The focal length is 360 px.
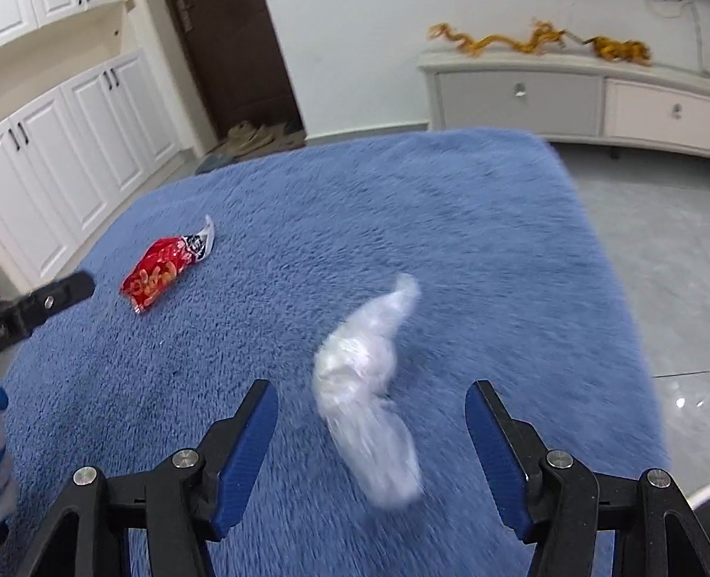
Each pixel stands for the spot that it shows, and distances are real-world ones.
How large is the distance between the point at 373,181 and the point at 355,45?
4.233 ft

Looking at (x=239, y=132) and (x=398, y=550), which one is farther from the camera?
(x=239, y=132)

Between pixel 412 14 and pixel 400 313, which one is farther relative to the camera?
pixel 412 14

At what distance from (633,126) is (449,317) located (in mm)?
1324

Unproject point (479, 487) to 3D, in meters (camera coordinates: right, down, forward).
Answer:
(0.049, 0.080, 0.124)

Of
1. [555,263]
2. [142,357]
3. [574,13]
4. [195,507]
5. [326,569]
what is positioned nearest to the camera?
[195,507]

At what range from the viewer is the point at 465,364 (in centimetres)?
16.7

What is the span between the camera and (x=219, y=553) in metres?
0.123

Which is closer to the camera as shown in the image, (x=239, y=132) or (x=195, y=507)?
(x=195, y=507)

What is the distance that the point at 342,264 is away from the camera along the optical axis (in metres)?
0.244

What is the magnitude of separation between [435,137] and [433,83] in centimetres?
87.0

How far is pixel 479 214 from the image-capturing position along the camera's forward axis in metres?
0.247

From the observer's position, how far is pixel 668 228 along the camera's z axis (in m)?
0.787

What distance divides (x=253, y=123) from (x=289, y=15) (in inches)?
43.92

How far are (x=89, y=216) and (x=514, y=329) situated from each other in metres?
2.146

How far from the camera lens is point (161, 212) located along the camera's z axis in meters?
0.411

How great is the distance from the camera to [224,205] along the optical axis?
0.362 m

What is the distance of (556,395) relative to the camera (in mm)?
142

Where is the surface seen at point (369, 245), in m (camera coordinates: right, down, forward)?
(0.010, -0.030, 0.251)

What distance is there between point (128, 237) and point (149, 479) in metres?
0.426

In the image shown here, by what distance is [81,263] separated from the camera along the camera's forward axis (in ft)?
1.318

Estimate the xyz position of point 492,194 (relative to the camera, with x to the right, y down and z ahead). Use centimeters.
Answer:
(10.6, -7.3, 26.1)

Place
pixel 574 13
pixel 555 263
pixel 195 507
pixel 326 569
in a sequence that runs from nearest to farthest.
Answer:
1. pixel 195 507
2. pixel 326 569
3. pixel 555 263
4. pixel 574 13
